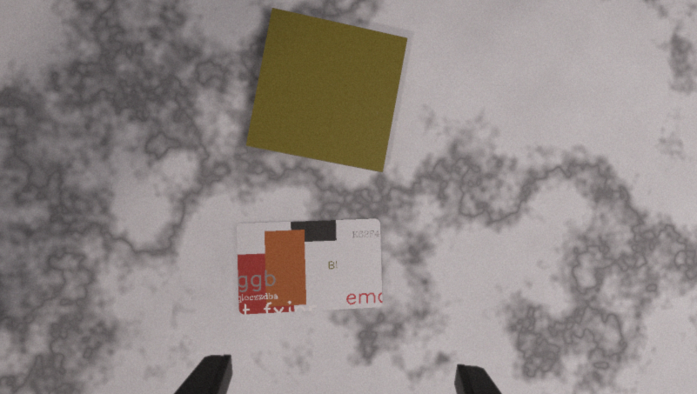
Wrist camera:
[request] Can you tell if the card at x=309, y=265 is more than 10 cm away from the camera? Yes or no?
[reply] yes
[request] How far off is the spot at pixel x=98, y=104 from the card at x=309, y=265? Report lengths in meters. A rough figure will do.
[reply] ~0.15 m
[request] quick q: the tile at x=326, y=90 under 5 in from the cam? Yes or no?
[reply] no
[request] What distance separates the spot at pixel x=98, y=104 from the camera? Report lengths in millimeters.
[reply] ~278 mm
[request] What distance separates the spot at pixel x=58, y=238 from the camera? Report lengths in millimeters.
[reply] ~276 mm
